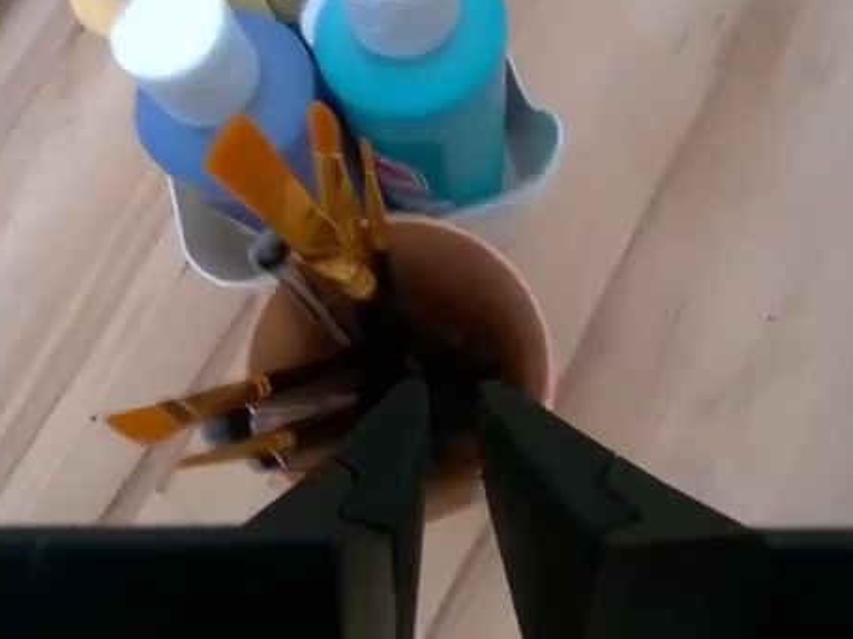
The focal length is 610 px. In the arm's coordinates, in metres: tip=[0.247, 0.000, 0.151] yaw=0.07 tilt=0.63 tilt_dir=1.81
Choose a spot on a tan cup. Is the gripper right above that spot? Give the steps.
Tan cup: pixel (433, 347)
Spot straight below the gripper: (471, 449)
Gap right in the image ≈ -0.008 m
Gap up in the image ≈ 0.021 m
Image right, in the arm's axes = (cos(yaw), sin(yaw)) = (cos(0.07), sin(0.07)) = (0.998, 0.070)
Image up, in the arm's axes = (-sin(yaw), cos(yaw)) = (-0.070, 0.998)
Move = gap right × image right + gap up × image up = -0.008 × (0.998, 0.070) + 0.021 × (-0.070, 0.998) = (-0.009, 0.020) m
Goal = tip + move = (0.247, 0.000) + (-0.009, 0.020) = (0.238, 0.020) m
Length of the move = √((-0.009)² + 0.020²) = 0.022 m
Lined up (within 0.02 m)? 0.022 ≥ 0.02, so no
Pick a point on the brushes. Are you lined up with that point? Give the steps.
Brushes: pixel (295, 201)
Spot straight below the gripper: (471, 449)
Gap right in the image ≈ -0.031 m
Gap up in the image ≈ 0.041 m
Image right, in the arm's axes = (cos(yaw), sin(yaw)) = (cos(0.07), sin(0.07)) = (0.998, 0.070)
Image up, in the arm's axes = (-sin(yaw), cos(yaw)) = (-0.070, 0.998)
Move = gap right × image right + gap up × image up = -0.031 × (0.998, 0.070) + 0.041 × (-0.070, 0.998) = (-0.034, 0.039) m
Goal = tip + move = (0.247, 0.000) + (-0.034, 0.039) = (0.213, 0.039) m
Length of the move = √((-0.034)² + 0.039²) = 0.052 m
Lined up (within 0.02 m)? 0.052 ≥ 0.02, so no
